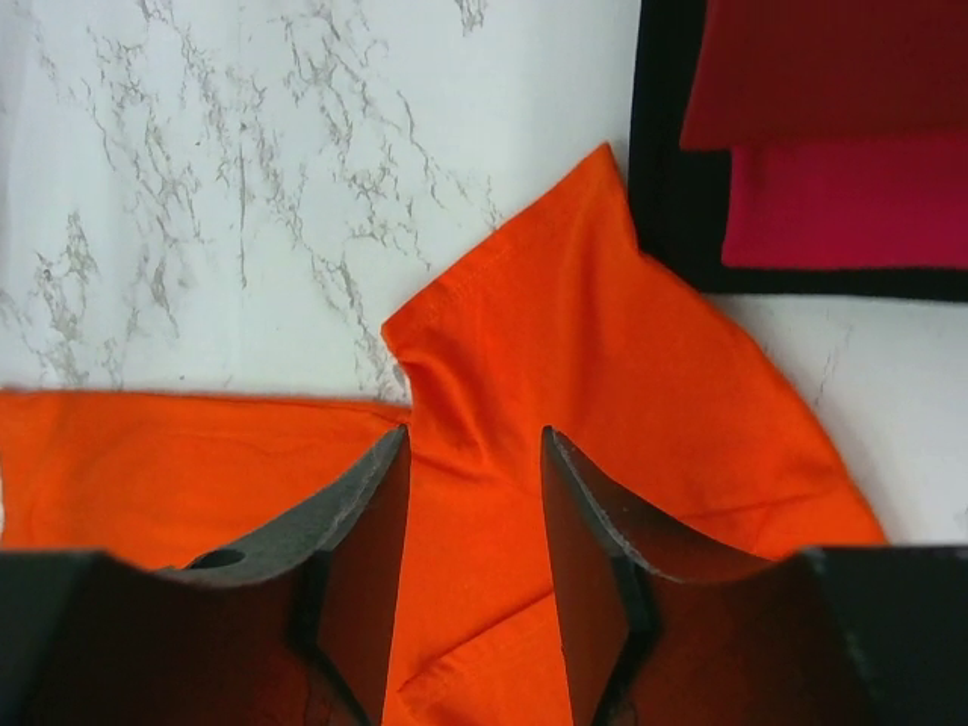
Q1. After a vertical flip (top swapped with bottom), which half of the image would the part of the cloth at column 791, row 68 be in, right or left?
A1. Right

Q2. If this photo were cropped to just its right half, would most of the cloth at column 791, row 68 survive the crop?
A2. Yes

